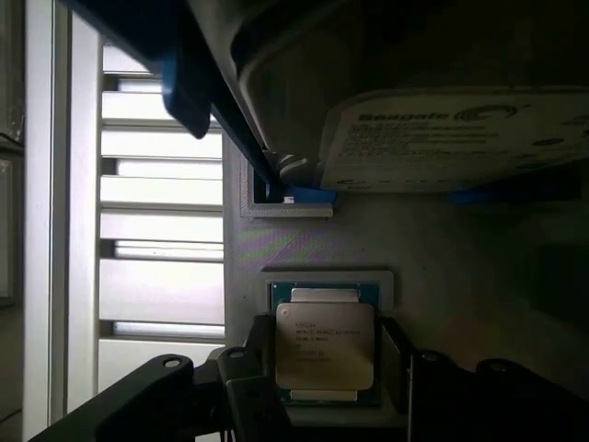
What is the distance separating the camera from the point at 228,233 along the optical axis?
165 millimetres

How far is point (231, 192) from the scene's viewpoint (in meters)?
0.167

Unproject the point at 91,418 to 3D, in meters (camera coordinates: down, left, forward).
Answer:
(0.039, 0.041, 0.073)

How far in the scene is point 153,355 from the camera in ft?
0.579

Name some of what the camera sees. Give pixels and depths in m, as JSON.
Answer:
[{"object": "hard drive", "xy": [452, 138], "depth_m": 0.064}, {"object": "cpu", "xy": [323, 339], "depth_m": 0.144}, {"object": "pale square holder", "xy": [327, 276], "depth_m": 0.155}]

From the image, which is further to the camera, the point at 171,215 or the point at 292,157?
the point at 171,215

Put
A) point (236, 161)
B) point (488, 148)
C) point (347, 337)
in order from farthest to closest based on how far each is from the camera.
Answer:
point (236, 161) → point (347, 337) → point (488, 148)

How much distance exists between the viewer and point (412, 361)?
4.20 inches

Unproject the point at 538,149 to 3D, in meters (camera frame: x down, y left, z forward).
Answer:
(-0.015, -0.050, 0.073)

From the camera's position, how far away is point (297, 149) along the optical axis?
0.240 feet

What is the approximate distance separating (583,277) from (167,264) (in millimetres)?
191

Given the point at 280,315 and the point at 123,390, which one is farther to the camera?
the point at 280,315

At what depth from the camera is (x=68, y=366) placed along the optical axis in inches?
7.03

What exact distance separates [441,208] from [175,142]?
5.02 inches

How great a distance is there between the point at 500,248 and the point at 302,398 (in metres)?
0.109

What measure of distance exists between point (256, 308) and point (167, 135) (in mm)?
92

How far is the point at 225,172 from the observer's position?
0.552 feet

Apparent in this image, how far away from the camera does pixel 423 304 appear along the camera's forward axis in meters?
0.164
